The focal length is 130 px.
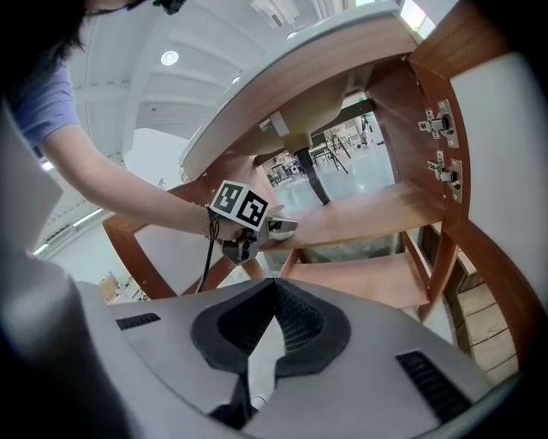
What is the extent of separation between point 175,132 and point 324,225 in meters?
6.159

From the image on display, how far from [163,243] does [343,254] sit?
2.257 feet

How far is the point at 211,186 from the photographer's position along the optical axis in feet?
1.194

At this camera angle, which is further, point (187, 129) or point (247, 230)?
point (187, 129)

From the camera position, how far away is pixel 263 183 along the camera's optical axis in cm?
61.8

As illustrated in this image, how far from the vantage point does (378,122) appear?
1.084ft

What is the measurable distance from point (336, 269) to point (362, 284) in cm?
12.7

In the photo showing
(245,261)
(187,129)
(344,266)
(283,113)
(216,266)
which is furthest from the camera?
(187,129)

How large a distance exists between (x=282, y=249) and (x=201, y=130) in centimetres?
34.3

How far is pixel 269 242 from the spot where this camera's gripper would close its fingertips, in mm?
262

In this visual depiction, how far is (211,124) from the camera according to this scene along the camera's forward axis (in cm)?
22.2

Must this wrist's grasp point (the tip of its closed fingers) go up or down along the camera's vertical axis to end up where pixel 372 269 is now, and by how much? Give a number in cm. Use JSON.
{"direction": "down", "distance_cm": 15.1}

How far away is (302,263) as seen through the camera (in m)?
0.674

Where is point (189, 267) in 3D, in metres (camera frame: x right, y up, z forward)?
(-0.213, -0.130, 0.275)

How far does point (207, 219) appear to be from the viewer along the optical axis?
22.2 centimetres

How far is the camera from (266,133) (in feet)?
0.882

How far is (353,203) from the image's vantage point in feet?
1.106

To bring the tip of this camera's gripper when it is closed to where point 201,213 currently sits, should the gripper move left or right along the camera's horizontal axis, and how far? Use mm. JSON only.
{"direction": "left", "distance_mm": 127}

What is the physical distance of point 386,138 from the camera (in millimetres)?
332

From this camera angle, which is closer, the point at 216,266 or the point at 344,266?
the point at 216,266

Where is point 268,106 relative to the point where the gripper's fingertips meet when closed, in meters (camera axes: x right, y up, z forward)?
(-0.004, 0.220, 0.059)

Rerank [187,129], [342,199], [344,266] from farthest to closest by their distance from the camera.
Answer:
[187,129]
[344,266]
[342,199]

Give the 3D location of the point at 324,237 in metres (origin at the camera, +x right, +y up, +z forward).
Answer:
(0.105, -0.048, 0.269)

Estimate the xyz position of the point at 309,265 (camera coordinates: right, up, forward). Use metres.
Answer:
(0.164, -0.241, 0.593)

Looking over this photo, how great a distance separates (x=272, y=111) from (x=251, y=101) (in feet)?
0.146

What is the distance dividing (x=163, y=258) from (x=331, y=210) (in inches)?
17.95

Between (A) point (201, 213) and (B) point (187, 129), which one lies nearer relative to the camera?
(A) point (201, 213)
